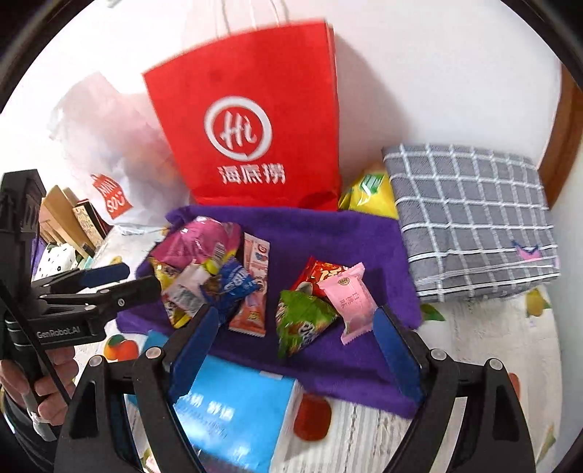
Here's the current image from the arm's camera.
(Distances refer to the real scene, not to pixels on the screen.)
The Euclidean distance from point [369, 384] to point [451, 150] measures 0.33 m.
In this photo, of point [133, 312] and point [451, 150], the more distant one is point [451, 150].
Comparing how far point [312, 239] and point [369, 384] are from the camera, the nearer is point [369, 384].
